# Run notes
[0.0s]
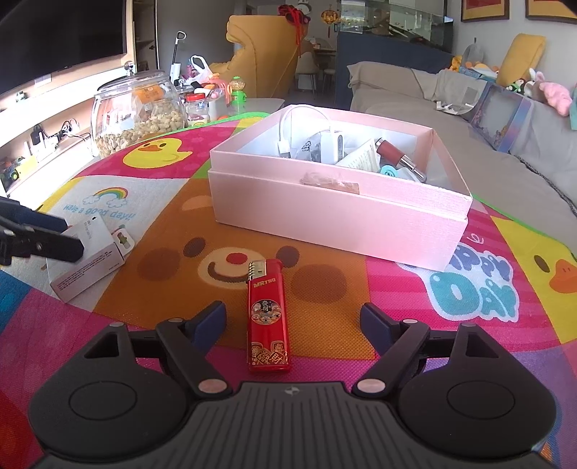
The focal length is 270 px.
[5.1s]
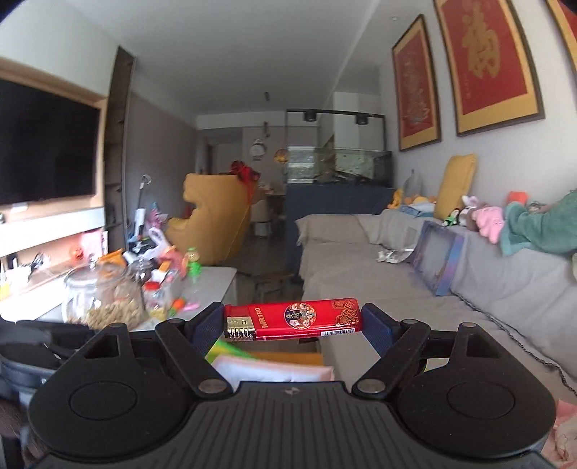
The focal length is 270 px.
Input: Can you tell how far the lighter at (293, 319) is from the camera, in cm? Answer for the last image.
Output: It's roughly 12.6 centimeters from the lens.
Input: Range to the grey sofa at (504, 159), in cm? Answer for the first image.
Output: Roughly 66.9 centimeters.
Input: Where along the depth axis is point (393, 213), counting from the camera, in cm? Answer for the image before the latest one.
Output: It's roughly 17.4 centimeters from the lens.
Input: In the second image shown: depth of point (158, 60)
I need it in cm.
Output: Close to 249.0 centimeters.
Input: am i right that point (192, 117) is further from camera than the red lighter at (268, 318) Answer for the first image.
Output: Yes.
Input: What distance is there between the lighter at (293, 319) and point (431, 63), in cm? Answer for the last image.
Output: It comes to 210.0 centimeters.
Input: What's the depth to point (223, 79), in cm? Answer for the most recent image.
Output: 335.8 centimeters, roughly.
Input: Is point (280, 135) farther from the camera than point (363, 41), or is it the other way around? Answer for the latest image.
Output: I think point (280, 135).
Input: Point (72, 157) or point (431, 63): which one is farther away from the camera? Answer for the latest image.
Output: Point (72, 157) is farther.
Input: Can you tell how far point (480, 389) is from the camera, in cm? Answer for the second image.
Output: Depth: 4.6 centimeters.
